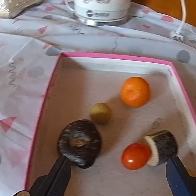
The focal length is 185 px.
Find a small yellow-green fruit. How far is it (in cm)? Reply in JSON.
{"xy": [100, 113], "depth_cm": 21.4}
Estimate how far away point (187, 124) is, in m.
0.235
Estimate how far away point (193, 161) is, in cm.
20.8
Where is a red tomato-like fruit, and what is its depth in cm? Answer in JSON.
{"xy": [136, 156], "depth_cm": 17.8}
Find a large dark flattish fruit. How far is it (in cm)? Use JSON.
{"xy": [79, 143], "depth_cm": 17.7}
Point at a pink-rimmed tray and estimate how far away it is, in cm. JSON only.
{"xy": [47, 107], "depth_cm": 21.5}
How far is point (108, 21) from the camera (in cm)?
42.0
